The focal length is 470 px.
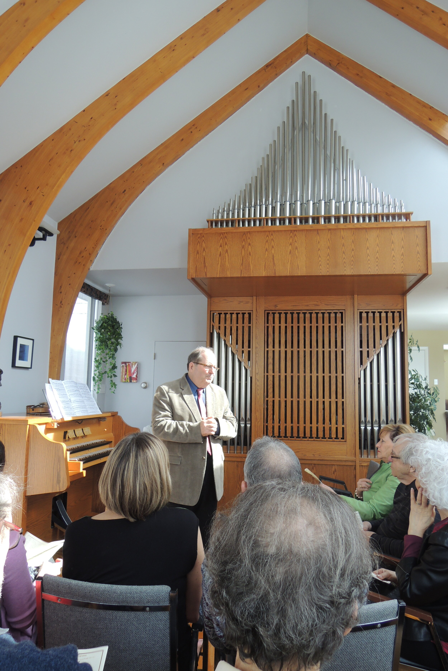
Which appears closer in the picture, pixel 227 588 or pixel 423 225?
pixel 227 588

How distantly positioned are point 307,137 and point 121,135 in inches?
75.7

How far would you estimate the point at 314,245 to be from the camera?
425 centimetres

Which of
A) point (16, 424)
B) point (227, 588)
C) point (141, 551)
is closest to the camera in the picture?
point (227, 588)

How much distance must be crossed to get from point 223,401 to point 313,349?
1.87 meters

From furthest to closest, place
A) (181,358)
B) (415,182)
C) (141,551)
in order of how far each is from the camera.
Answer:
(181,358)
(415,182)
(141,551)

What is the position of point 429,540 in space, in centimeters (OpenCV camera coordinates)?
(70, 70, 160)

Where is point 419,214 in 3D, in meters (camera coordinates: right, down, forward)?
(1.97, -1.22, 4.71)

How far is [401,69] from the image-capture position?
4488 mm

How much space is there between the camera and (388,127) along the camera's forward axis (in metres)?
4.88

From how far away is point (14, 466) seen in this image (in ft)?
10.1

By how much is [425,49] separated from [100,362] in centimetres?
474

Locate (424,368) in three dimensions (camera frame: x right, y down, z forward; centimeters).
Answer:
(431, 71, 1004)

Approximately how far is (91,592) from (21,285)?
3.64 metres

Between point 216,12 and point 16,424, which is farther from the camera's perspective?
point 216,12

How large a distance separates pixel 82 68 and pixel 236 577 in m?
3.67

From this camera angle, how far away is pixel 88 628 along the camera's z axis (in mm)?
1217

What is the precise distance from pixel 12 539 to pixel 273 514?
3.08 ft

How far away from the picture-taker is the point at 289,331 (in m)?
4.88

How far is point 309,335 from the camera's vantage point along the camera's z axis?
16.0 feet

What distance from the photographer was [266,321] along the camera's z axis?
4.97 m

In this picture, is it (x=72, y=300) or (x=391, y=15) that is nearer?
(x=391, y=15)

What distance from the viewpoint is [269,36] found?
4652 millimetres
